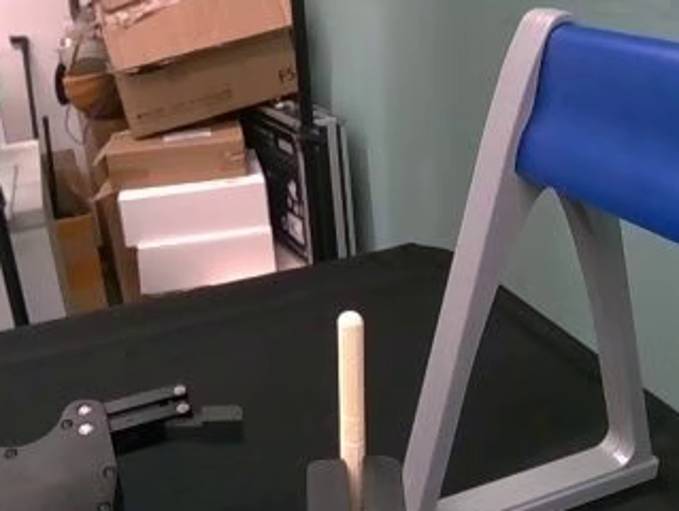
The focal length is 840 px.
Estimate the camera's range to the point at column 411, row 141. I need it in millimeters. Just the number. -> 1492
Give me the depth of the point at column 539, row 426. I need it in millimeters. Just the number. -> 557
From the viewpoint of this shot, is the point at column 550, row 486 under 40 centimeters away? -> No
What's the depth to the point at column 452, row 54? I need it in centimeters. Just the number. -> 129
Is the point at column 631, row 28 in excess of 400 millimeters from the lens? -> Yes
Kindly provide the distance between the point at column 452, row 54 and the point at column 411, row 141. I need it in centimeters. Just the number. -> 24
